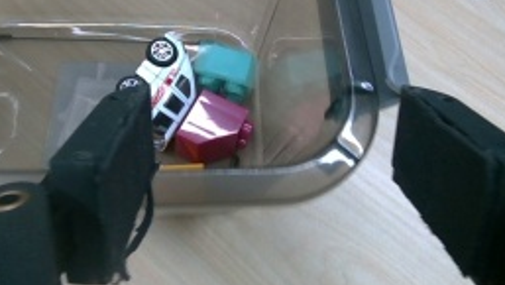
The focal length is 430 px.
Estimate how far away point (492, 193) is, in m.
0.069
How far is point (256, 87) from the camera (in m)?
0.277
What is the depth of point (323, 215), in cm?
24.8
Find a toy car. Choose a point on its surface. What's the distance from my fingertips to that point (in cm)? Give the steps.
Where the fingertips would meet: pixel (270, 111), depth ≈ 11.2 cm
Toy car: pixel (215, 130), depth ≈ 22.7 cm
Ahead = object depth − fingertip depth = 22.7 − 11.2 = 11.5 cm
Right of the fingertips ≈ -2.0 cm
Down from the fingertips ≈ 1.7 cm
Total distance = √(ahead² + right² + down²) = √(11.5² + (-2.0)² + 1.7²) = 11.8 cm
